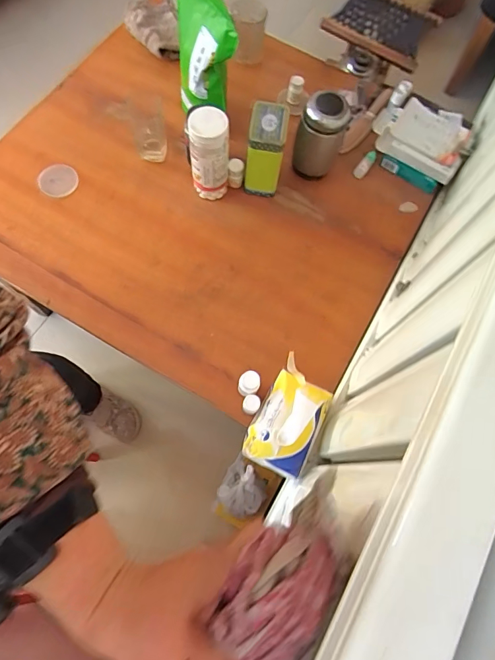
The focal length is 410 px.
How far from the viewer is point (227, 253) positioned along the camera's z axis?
0.747 m

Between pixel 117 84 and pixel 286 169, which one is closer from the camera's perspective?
pixel 286 169

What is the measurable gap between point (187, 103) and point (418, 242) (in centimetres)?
53.2

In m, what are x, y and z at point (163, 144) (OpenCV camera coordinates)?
(-0.165, -0.363, 0.798)

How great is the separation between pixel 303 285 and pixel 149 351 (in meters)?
0.297

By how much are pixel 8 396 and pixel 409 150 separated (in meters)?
0.824

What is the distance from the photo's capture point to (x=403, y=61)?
3.719ft

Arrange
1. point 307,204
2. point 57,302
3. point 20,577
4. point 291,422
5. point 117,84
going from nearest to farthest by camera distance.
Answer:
point 20,577 → point 291,422 → point 57,302 → point 307,204 → point 117,84

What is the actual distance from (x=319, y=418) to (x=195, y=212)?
0.438 m

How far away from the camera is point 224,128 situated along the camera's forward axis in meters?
0.646

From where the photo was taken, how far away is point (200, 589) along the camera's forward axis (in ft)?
0.836

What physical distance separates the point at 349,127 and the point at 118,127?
0.484m

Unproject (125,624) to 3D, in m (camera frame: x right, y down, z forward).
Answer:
(-0.072, 0.174, 0.241)

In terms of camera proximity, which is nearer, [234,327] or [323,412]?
[323,412]

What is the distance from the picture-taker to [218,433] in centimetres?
139.5

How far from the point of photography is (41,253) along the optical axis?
28.14 inches

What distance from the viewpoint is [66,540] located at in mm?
255

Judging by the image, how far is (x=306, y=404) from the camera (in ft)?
1.956

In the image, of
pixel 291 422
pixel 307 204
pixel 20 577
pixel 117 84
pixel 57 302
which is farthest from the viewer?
pixel 117 84

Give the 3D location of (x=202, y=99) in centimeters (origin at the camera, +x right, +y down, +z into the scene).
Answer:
(-8.4, -43.1, 76.4)

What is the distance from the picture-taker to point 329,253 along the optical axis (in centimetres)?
75.7

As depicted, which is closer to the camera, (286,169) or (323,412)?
(323,412)

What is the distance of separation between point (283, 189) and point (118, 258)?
0.343 metres
